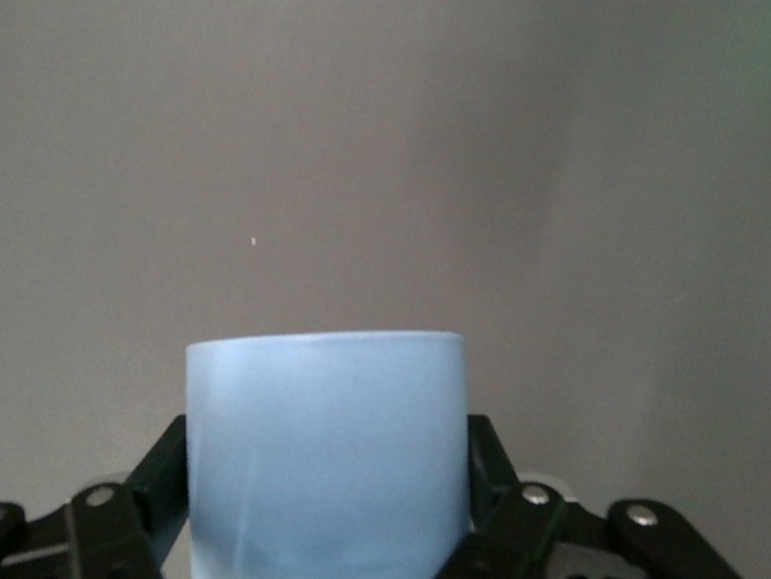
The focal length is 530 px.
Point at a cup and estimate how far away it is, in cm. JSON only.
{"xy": [328, 437], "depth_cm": 11.2}
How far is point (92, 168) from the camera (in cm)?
39.3
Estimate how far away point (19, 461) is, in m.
0.407
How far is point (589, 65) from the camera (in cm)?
40.6
